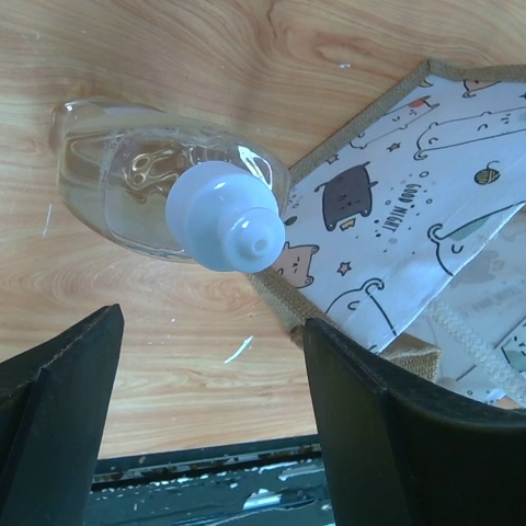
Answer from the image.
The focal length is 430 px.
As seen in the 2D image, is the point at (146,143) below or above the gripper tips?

The point at (146,143) appears above the gripper tips in the 2D image.

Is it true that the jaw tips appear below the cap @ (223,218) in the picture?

Yes.

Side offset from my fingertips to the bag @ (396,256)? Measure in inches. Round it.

It comes to 4 in right.

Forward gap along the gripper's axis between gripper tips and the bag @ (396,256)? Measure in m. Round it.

0.07 m along the approach axis.

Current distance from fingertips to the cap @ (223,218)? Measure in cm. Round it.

Looks like 5 cm.

